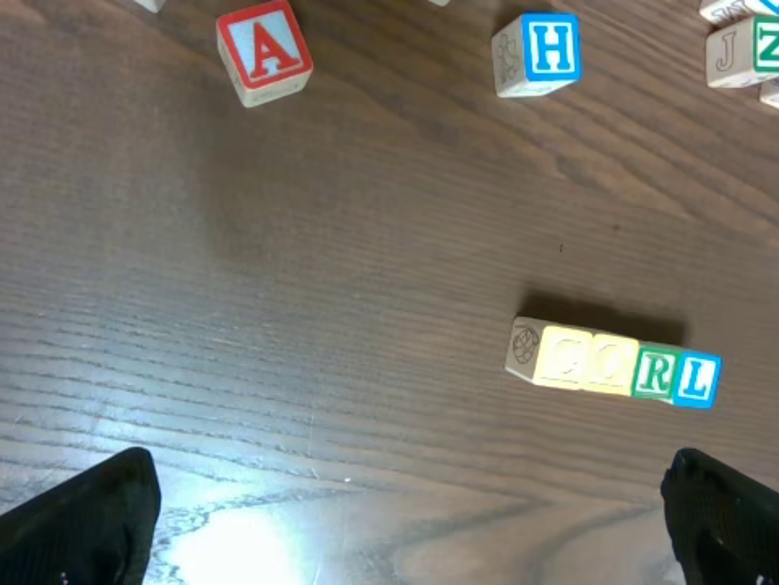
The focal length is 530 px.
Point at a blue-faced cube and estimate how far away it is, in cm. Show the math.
Position in the image: (537, 59)
Edges: (492, 57), (579, 51)
Span in pixels = √((579 - 492)² + (57 - 51)²) = 87 px
Actual span ≈ 4.1 cm
Depth = focal length × actual span / span in pixels = 530 × 4.1 / 87 = 25.0 cm
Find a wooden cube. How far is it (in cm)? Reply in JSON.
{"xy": [750, 51], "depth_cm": 28.1}
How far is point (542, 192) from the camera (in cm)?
28.4
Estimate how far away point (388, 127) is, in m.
0.254
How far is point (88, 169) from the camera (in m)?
0.217
